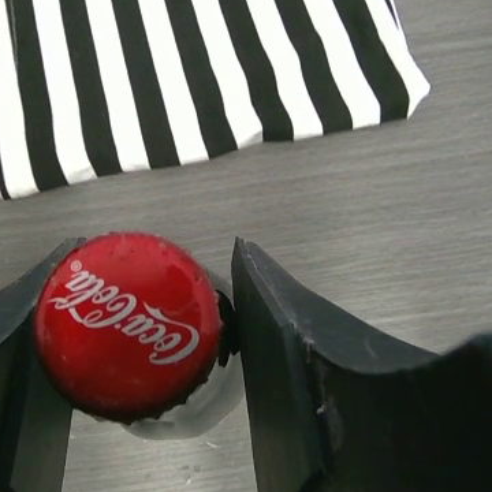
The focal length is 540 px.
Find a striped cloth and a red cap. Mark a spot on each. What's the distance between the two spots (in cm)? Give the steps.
Striped cloth: pixel (219, 28), depth ≈ 37.5 cm
Red cap: pixel (127, 317), depth ≈ 8.4 cm
Gap across the image ≈ 13.9 cm
Depth gap = 37.5 − 8.4 = 29.1 cm
Total distance = √(gap across the image² + depth gap²) = √(13.9² + 29.1²) = 32.2 cm
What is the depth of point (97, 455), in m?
0.313
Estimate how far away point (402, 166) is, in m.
0.346
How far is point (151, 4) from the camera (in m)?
0.385
